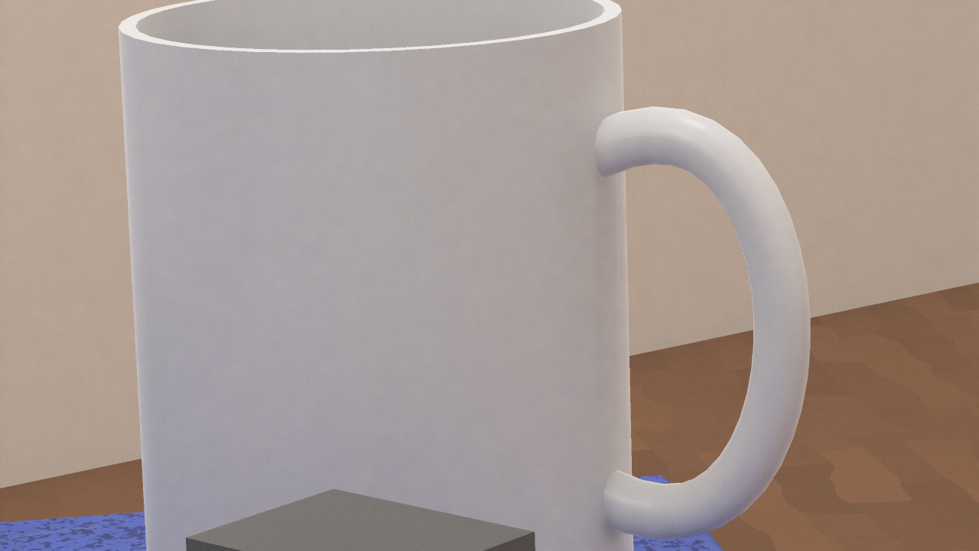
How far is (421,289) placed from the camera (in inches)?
21.86

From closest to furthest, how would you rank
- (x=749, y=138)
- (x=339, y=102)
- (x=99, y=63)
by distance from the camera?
(x=339, y=102)
(x=99, y=63)
(x=749, y=138)

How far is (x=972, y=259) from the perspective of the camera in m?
4.03

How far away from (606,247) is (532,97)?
0.117 feet

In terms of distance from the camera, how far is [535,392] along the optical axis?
56.8cm

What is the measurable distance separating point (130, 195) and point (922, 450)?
9.052 ft

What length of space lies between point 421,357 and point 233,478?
0.04m

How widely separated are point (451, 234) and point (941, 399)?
2.98 meters

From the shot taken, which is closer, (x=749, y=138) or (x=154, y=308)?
(x=154, y=308)

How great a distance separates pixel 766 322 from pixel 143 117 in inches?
4.47

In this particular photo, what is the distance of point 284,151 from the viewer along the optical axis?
0.55 m

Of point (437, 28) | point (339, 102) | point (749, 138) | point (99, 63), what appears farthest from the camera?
point (749, 138)

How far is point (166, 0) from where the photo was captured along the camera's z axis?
328.8 cm

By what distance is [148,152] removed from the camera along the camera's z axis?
1.876 feet

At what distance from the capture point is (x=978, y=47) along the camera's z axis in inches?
156.79

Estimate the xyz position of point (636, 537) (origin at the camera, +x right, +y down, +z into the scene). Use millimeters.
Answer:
(30, 53, 663)

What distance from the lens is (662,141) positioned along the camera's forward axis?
56.7cm

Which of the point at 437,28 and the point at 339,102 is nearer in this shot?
the point at 339,102

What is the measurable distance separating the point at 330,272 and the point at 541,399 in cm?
4.4

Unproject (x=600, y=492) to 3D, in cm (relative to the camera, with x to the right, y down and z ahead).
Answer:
(2.0, 3.8, 58.5)

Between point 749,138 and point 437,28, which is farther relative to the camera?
point 749,138

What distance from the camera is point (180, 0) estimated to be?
329.8 centimetres

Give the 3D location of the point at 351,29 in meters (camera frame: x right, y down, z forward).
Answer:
(-0.026, -0.047, 0.632)
